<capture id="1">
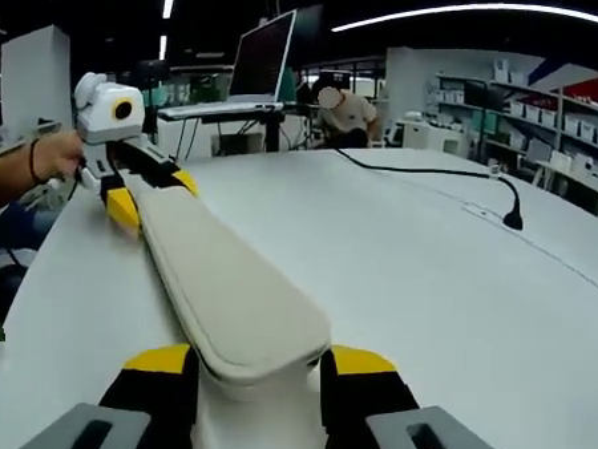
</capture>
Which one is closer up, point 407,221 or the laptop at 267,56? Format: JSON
{"estimate": "point 407,221"}
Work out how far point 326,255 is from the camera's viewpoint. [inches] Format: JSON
{"estimate_in": 10.0}
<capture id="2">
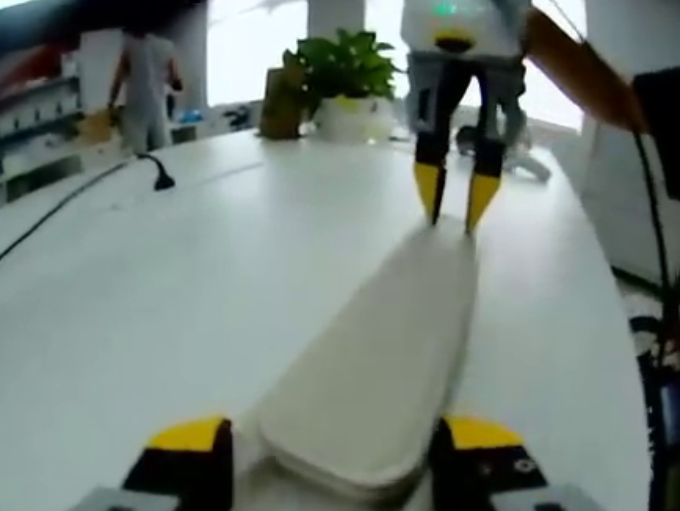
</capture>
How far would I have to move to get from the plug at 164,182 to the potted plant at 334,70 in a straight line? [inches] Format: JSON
{"estimate_in": 26.2}
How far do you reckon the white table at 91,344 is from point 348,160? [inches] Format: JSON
{"estimate_in": 22.3}
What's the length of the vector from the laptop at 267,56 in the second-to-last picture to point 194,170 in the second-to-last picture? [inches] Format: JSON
{"estimate_in": 14.8}
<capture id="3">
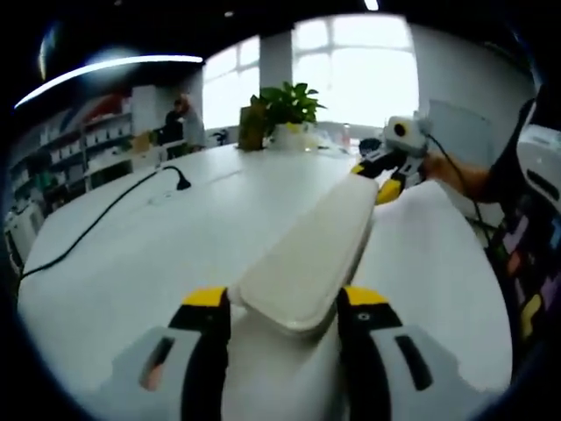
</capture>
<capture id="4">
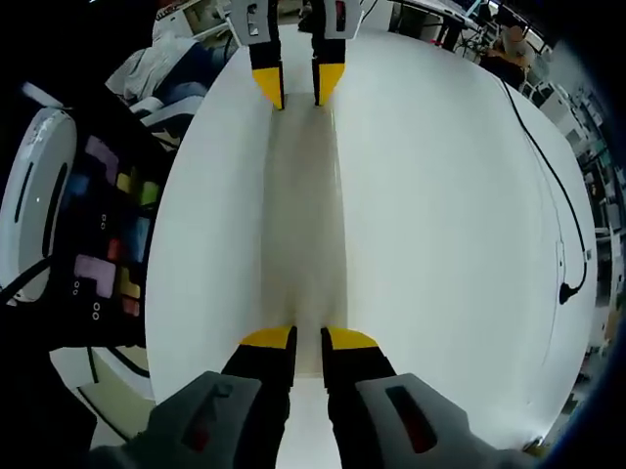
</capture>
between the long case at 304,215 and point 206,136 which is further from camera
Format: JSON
{"estimate": "point 206,136"}
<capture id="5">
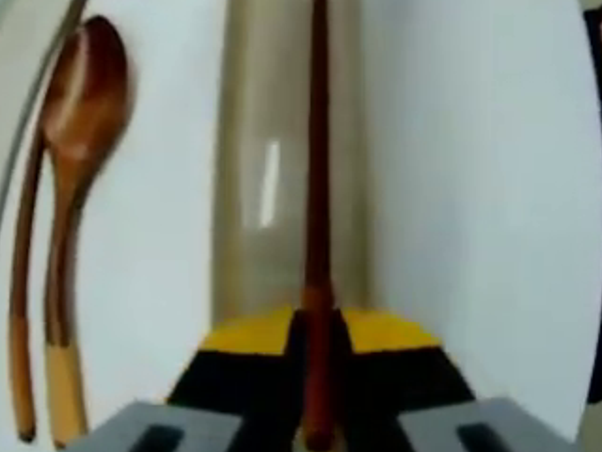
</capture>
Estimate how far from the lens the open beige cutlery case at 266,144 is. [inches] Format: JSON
{"estimate_in": 5.6}
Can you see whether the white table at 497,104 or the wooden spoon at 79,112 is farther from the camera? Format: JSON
{"estimate": "white table"}
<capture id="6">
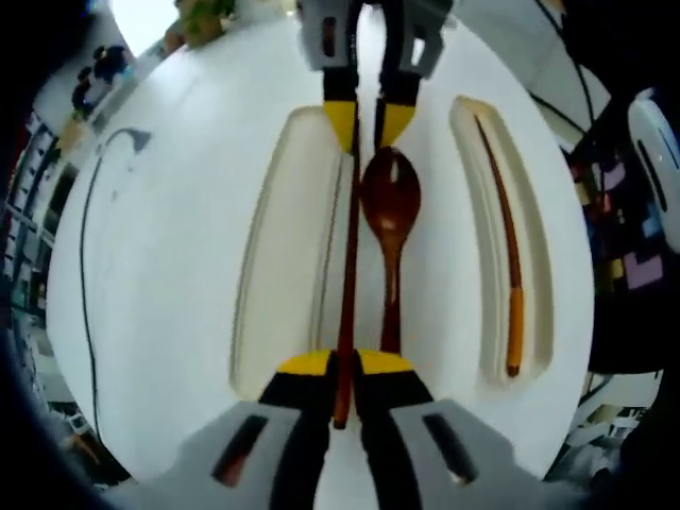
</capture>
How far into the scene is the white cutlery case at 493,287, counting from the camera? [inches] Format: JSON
{"estimate_in": 5.0}
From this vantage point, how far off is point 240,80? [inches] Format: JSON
{"estimate_in": 8.5}
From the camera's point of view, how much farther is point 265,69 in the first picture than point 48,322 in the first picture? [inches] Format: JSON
{"estimate_in": 19.9}
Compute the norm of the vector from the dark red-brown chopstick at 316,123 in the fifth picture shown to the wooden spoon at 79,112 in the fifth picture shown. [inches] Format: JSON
{"estimate_in": 3.5}
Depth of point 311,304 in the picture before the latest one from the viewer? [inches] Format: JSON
{"estimate_in": 5.0}
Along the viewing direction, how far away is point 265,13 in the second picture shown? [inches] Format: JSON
{"estimate_in": 111.7}
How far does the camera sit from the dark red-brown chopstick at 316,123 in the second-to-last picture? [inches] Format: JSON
{"estimate_in": 5.3}
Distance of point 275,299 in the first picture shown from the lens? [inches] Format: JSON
{"estimate_in": 5.0}
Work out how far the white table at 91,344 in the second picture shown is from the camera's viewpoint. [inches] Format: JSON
{"estimate_in": 6.0}
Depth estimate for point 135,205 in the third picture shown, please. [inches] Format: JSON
{"estimate_in": 11.9}
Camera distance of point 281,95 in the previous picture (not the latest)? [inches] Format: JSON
{"estimate_in": 5.6}
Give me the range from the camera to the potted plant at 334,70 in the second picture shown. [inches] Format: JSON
{"estimate_in": 34.5}
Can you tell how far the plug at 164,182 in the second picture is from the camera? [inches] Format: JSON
{"estimate_in": 17.8}
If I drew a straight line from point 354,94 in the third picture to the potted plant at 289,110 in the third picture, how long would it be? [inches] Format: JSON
{"estimate_in": 70.3}
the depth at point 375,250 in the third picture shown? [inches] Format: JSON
{"estimate_in": 7.3}
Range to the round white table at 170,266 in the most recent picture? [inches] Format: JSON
{"estimate_in": 5.5}
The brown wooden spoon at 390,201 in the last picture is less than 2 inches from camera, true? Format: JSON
{"estimate": false}
